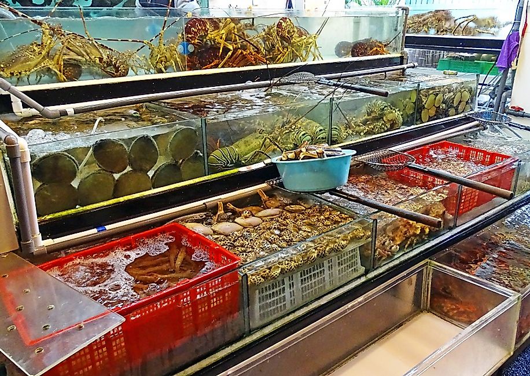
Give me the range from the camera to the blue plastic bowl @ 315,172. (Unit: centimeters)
approx. 240.9 centimeters
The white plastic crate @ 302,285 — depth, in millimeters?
approx. 2221 millimeters
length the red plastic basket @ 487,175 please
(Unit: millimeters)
approx. 519 millimeters
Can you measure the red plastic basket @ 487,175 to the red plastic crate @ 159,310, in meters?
approx. 1.541 meters
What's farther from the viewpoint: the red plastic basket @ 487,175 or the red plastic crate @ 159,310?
the red plastic basket
